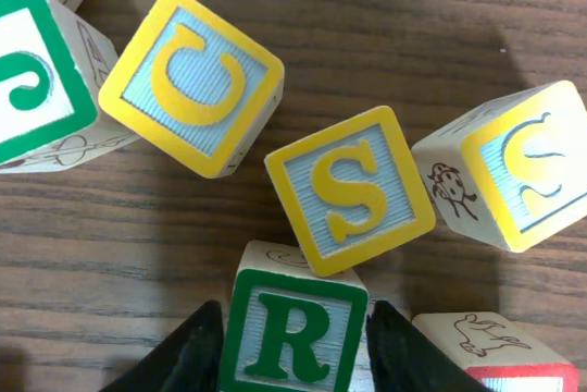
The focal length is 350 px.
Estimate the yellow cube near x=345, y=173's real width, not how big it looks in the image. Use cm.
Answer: 3.0 cm
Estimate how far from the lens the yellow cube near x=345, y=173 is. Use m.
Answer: 0.076 m
